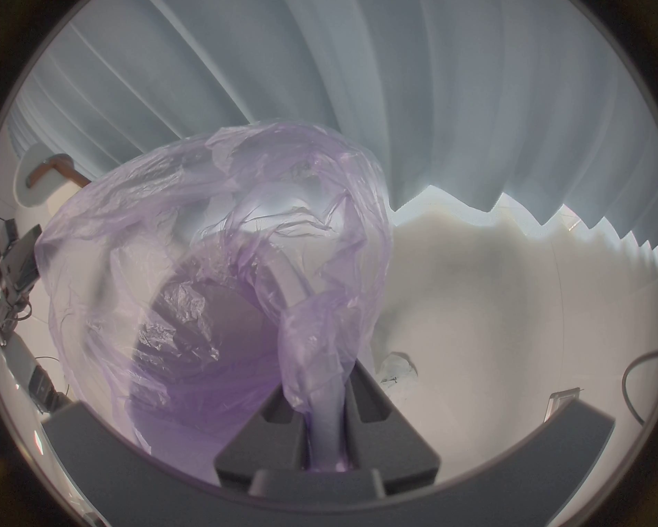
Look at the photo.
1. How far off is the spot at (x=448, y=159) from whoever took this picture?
roughly 0.312 meters
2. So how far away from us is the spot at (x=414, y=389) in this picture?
roughly 0.285 meters
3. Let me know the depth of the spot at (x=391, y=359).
roughly 0.328 meters
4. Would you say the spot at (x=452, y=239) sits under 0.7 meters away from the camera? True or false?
true
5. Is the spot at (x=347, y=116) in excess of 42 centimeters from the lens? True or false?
false
